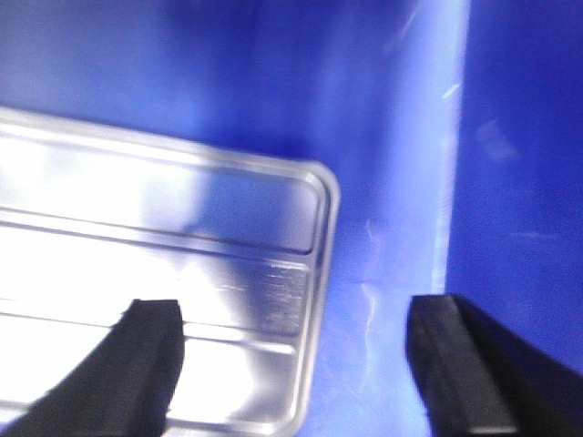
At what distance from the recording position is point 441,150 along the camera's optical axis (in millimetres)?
235

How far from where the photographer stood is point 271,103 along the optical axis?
9.05 inches

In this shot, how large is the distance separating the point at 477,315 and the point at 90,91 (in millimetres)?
199

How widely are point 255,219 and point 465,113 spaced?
0.397ft

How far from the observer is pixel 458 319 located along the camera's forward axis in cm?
9.3

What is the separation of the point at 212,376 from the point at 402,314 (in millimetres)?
88

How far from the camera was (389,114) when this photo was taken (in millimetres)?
233

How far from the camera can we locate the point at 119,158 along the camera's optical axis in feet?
0.701

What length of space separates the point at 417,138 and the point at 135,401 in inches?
7.72

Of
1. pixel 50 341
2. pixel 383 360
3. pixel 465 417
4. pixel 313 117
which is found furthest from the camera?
pixel 313 117

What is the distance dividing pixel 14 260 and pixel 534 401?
0.208 metres

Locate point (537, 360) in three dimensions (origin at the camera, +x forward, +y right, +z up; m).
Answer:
(0.077, 0.042, -0.027)

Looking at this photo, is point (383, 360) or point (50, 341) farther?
point (383, 360)

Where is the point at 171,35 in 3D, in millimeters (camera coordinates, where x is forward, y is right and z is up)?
(228, -60, 85)

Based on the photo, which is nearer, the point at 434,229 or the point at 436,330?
the point at 436,330

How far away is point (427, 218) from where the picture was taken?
0.215 metres

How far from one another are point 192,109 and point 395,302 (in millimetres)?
136

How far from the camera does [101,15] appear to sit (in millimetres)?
225

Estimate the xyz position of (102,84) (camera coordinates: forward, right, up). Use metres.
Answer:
(0.220, -0.091, 0.058)

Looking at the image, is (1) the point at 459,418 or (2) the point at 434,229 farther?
(2) the point at 434,229

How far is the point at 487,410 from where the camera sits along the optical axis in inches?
2.85

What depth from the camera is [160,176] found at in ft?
0.695

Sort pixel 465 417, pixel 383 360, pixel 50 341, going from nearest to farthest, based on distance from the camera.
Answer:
pixel 465 417 → pixel 50 341 → pixel 383 360
